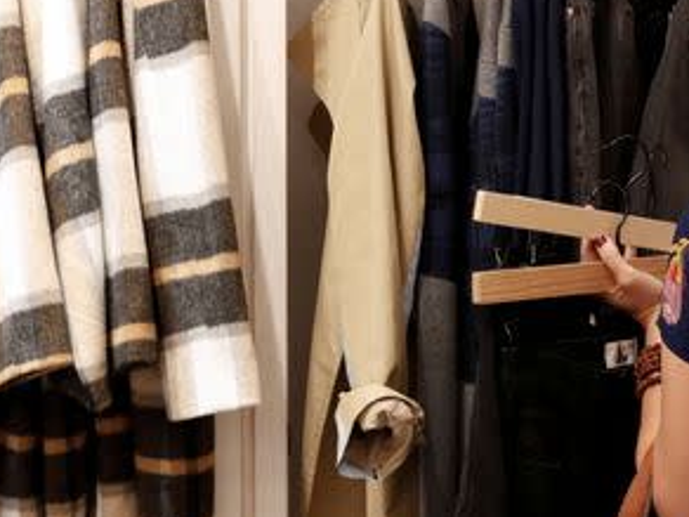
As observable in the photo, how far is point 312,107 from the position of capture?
1794 mm

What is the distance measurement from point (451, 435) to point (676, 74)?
1.65 feet

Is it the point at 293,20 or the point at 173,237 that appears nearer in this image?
the point at 173,237

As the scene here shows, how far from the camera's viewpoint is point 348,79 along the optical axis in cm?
151

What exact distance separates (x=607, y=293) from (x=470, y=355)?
0.22 m

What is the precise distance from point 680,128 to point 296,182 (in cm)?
62

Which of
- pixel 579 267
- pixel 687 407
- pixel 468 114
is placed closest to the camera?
pixel 687 407

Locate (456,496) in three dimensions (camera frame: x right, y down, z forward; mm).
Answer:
(133, 284, 1472)

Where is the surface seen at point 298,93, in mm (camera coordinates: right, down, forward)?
(-69, -246, 1816)

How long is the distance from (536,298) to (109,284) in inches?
18.1

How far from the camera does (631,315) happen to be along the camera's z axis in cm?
139

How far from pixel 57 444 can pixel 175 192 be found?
323 millimetres

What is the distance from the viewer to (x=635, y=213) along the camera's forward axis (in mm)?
1465

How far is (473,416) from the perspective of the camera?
53.5 inches

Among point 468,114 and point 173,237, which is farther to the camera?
point 468,114

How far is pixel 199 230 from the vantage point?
1.28 metres

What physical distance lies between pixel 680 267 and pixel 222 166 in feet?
1.58

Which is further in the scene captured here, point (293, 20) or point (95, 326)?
point (293, 20)

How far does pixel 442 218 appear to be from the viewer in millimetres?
1509

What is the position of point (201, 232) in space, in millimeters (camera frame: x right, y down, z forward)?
(-151, -28, 1283)

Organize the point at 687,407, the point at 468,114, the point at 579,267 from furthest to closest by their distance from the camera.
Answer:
the point at 468,114 → the point at 579,267 → the point at 687,407

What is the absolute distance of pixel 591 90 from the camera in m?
1.45

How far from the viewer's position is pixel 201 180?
1282 mm
